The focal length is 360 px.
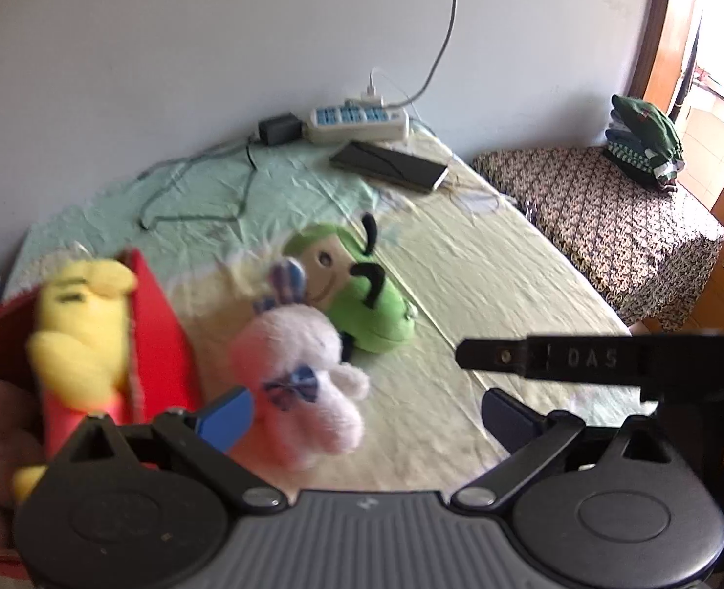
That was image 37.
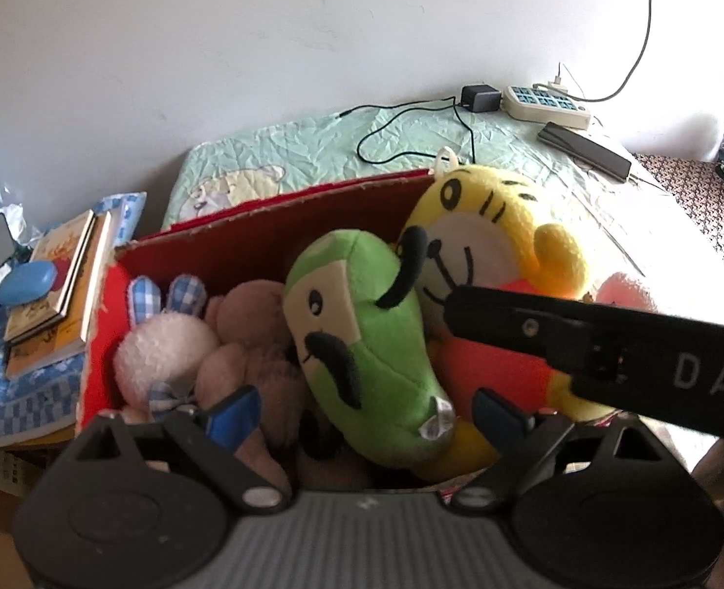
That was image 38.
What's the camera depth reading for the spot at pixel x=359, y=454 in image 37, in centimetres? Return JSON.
{"result_cm": 25.6}
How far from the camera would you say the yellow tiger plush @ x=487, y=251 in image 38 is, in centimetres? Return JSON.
{"result_cm": 17.7}
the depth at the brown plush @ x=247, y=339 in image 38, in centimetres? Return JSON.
{"result_cm": 20.6}
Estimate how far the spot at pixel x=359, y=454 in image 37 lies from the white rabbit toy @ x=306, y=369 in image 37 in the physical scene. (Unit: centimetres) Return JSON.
{"result_cm": 7.8}
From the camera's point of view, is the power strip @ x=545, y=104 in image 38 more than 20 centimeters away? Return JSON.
{"result": true}
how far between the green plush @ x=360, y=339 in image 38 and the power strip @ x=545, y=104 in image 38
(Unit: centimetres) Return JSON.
{"result_cm": 59.7}
